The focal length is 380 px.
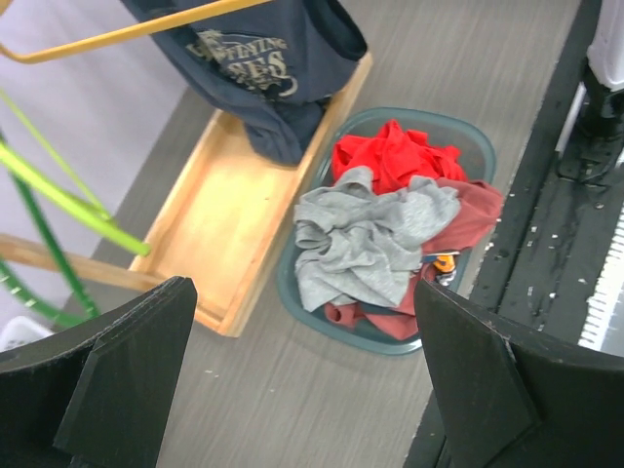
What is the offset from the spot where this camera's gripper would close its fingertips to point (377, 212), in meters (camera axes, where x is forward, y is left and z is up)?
(0.357, -0.089, 0.050)

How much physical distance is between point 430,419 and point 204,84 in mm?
602

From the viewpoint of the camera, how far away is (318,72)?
566 mm

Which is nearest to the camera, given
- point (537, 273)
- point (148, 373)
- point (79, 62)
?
point (148, 373)

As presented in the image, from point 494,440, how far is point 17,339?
82.5 cm

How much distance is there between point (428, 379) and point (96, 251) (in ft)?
2.28

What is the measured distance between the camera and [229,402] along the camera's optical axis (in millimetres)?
618

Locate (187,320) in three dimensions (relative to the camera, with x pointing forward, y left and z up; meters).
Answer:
(0.137, 0.045, -0.030)

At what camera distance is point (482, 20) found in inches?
27.36

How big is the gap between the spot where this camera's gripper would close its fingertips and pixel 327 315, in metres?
0.41

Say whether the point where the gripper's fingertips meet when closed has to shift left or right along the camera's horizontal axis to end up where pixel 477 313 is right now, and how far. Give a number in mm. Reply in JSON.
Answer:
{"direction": "right", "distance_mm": 47}

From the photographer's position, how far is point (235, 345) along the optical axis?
0.64 meters

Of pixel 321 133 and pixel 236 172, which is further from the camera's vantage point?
pixel 236 172

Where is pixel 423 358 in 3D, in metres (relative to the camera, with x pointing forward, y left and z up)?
(0.555, -0.161, -0.178)

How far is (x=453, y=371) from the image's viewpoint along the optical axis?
11.0 centimetres

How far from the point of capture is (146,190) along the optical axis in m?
0.81

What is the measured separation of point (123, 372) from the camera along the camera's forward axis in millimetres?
90

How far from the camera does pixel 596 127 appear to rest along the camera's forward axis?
546mm

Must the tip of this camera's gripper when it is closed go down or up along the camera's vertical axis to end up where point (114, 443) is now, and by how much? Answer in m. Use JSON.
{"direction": "down", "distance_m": 0.029}

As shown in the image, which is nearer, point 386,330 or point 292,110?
point 386,330

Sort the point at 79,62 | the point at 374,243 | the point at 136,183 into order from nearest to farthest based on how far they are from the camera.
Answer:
the point at 374,243 → the point at 79,62 → the point at 136,183

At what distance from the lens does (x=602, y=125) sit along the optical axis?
535 mm

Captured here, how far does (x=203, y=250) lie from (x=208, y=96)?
0.27 meters

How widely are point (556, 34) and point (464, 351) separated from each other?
2.494 ft

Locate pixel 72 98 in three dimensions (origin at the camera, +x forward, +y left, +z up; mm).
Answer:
(661, 420, 239)

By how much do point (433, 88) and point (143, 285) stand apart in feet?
1.92
